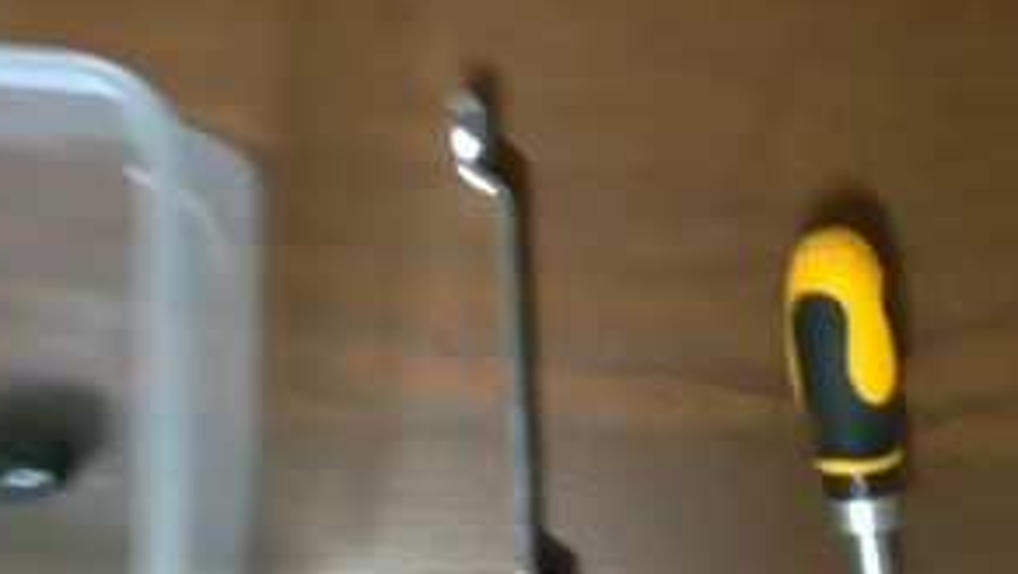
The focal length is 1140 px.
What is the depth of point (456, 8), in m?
0.324
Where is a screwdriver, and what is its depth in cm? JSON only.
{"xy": [841, 344], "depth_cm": 30.9}
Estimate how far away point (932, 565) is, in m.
0.347
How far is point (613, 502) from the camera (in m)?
0.345
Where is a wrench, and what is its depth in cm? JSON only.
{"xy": [474, 145], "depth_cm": 32.8}
